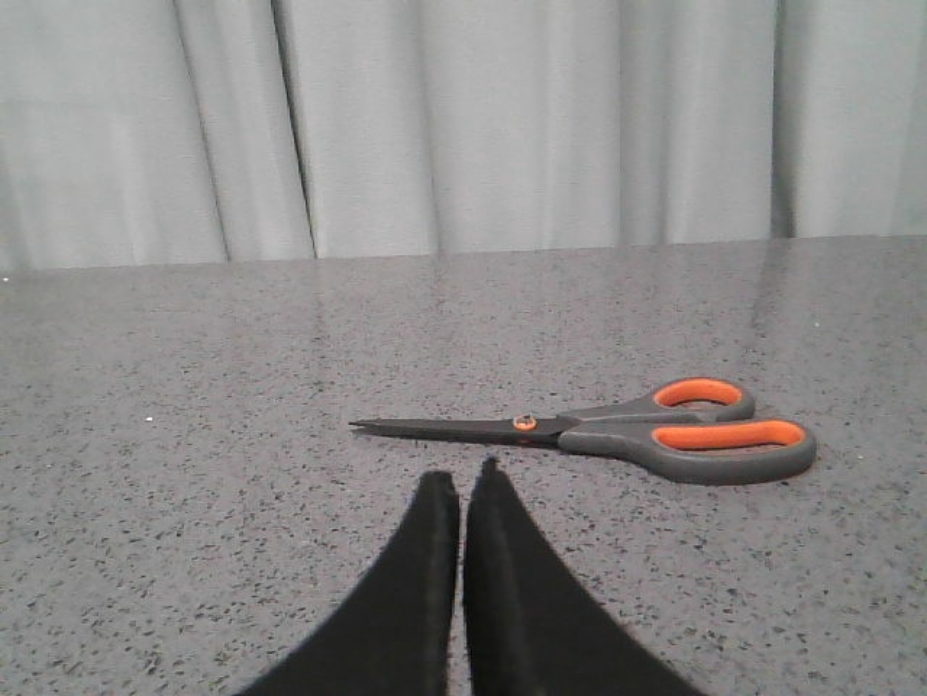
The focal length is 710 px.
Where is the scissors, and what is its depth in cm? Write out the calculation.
Location: (609, 431)
Opposite edges: (358, 431), (807, 431)
Apparent size = 807 − 358 = 449 px
True size ≈ 19.8 cm
Distance from the camera = focal length × true size / apparent size = 710 × 19.8 / 449 = 31.3 cm
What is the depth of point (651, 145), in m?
0.608
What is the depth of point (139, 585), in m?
0.244
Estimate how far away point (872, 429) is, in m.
0.326
